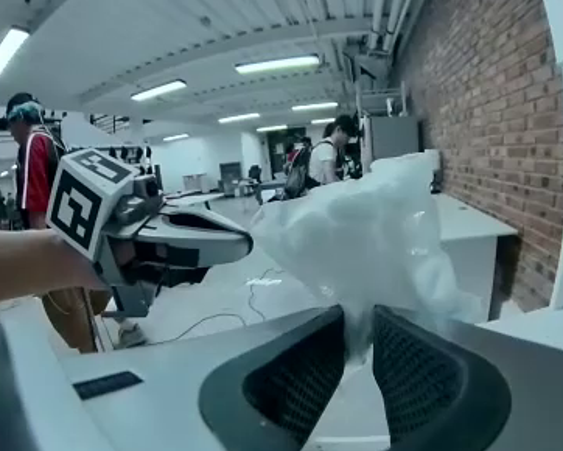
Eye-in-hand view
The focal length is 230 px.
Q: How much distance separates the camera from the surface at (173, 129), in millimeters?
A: 4554 millimeters.
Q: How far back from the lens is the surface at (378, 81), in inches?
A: 119.4 inches.
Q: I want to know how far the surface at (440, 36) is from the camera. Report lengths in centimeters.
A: 110.1 centimeters.
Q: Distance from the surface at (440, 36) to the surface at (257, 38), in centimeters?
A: 230.9 centimeters.
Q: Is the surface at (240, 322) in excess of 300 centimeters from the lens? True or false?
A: False.
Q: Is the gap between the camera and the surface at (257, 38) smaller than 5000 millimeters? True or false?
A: True.
